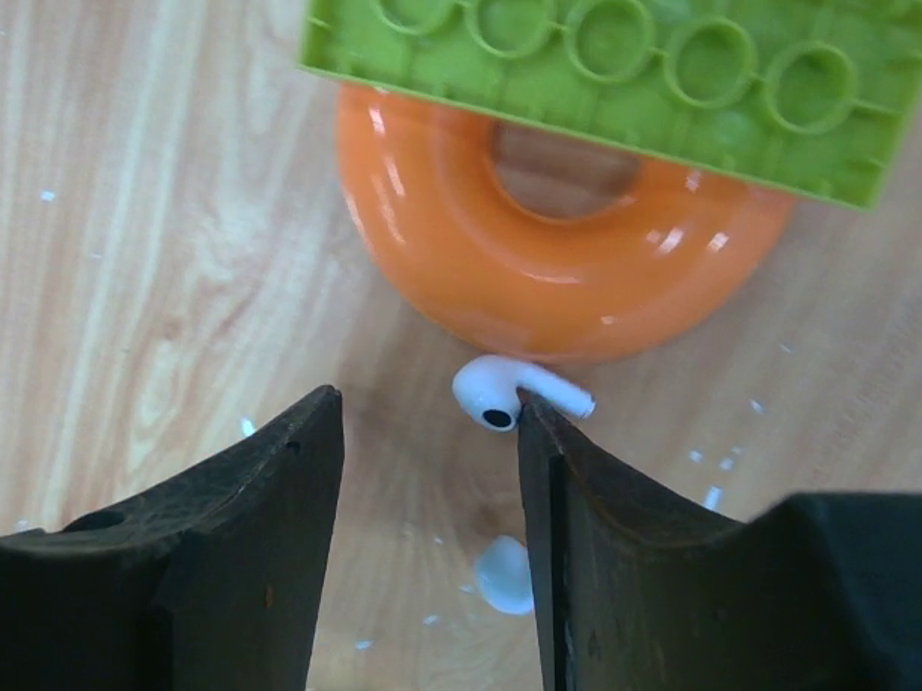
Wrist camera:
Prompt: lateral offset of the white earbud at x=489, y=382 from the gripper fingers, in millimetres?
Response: 14 millimetres to the right

